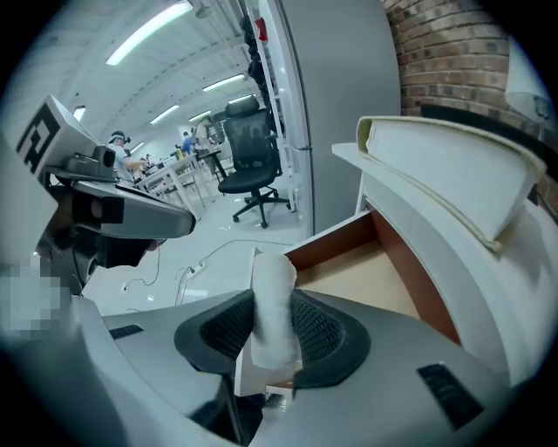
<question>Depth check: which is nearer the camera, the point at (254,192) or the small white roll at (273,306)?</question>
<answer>small white roll at (273,306)</answer>
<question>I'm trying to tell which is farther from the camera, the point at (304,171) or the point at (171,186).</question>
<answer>point at (171,186)</answer>
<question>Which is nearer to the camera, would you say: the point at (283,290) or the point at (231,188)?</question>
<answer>point at (283,290)</answer>
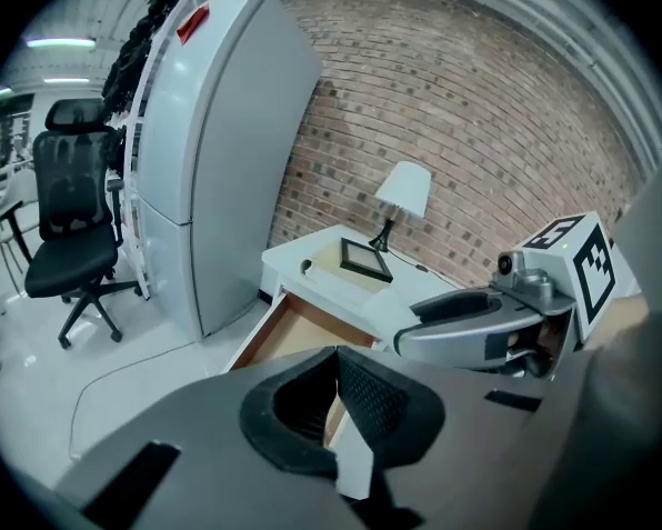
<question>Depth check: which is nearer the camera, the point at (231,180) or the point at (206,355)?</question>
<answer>point at (231,180)</answer>
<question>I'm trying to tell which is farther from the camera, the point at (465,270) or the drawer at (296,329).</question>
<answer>point at (465,270)</answer>
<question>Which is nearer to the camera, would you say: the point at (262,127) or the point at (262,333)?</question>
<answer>point at (262,333)</answer>
